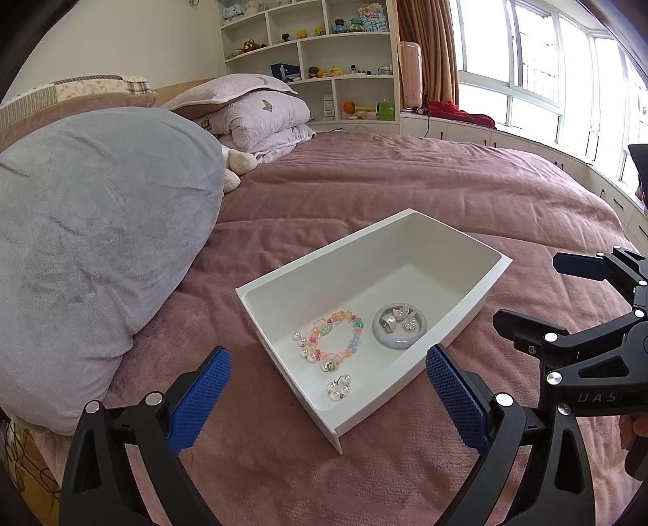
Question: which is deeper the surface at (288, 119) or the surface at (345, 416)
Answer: The surface at (288, 119)

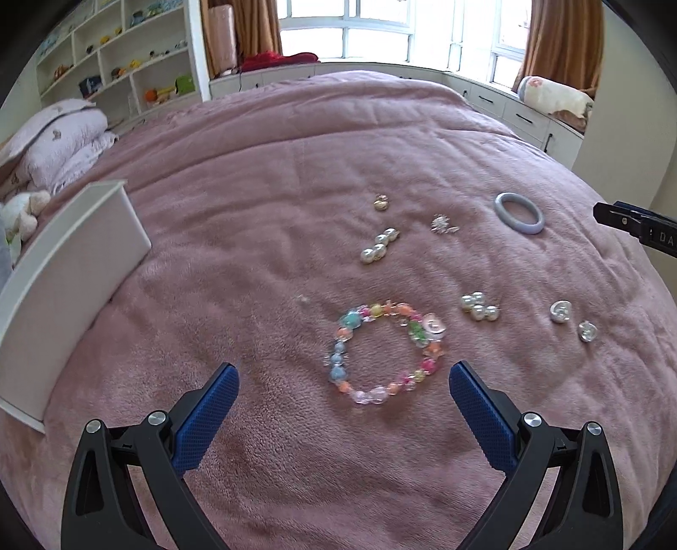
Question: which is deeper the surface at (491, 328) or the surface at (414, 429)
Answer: The surface at (491, 328)

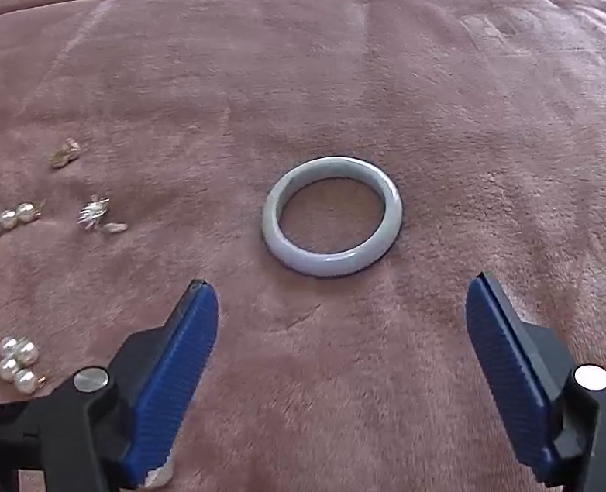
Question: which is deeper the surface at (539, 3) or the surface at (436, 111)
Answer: The surface at (539, 3)

